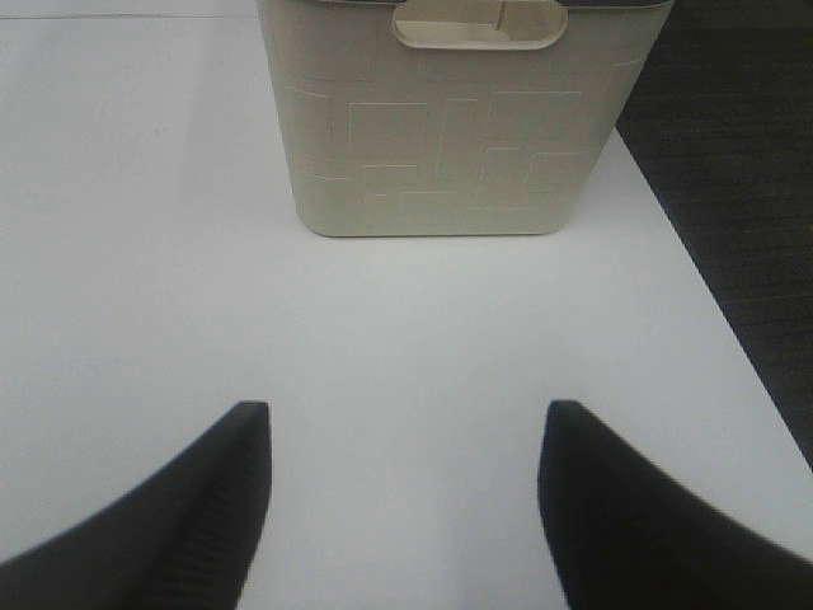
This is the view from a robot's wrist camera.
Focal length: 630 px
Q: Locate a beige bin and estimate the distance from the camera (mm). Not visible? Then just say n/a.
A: (464,121), 347 millimetres
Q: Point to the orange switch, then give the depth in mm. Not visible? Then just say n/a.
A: n/a
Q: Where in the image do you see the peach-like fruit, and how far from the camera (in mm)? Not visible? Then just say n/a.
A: n/a
